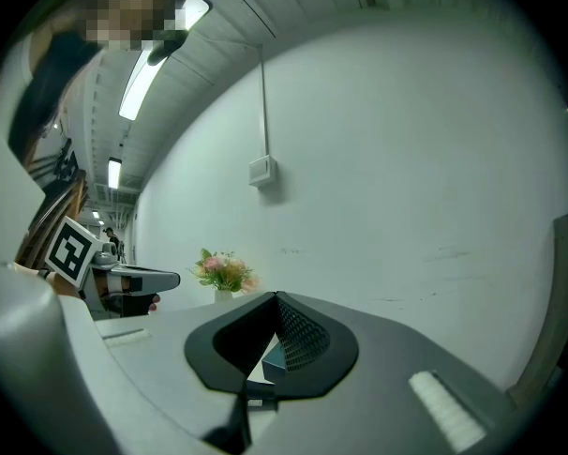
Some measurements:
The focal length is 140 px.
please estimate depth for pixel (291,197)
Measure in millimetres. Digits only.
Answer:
415
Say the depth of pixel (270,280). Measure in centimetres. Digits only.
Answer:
43.3
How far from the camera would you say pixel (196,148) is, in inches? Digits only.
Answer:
31.8
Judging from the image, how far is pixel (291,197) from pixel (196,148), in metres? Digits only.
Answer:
0.868
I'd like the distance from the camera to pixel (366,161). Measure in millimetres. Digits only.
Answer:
313
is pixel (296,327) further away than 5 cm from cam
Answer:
yes
